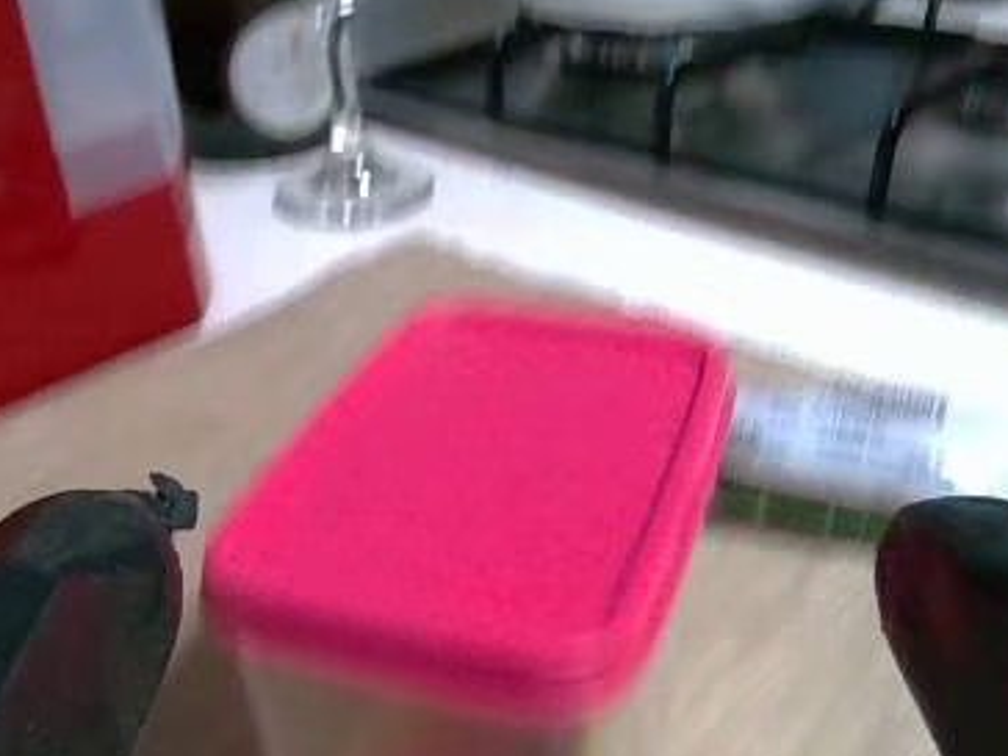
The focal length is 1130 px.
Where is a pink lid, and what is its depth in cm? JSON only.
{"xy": [472, 535], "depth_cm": 16.2}
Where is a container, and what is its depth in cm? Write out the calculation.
Location: (441, 585)
Edges: (224, 526), (648, 656)
Apparent span = sqrt((648 - 224)^2 + (656 - 526)^2) = 443 px
Physical span: about 6.4 cm
Distance = focal length * physical span / apparent span = 1130 * 6.4 / 443 = 16.3 cm
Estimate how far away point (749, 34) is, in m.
0.502
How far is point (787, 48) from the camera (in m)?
0.516
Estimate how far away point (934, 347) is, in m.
0.325
